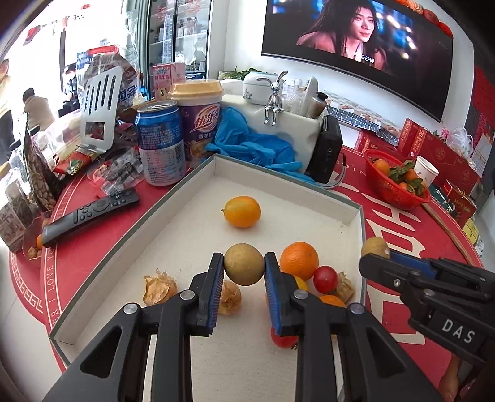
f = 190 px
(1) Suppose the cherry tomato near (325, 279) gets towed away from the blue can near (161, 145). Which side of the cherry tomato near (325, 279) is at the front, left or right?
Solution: right
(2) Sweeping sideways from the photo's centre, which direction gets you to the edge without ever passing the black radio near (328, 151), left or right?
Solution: left
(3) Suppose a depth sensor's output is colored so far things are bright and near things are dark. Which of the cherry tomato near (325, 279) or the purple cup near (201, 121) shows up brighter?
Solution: the purple cup
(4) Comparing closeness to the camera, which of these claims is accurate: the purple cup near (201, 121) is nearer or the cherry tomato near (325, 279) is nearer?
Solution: the cherry tomato is nearer
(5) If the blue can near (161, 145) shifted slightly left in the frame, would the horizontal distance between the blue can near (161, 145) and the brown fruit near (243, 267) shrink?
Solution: no
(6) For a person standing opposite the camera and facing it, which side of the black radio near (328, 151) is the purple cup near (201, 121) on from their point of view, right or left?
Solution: right
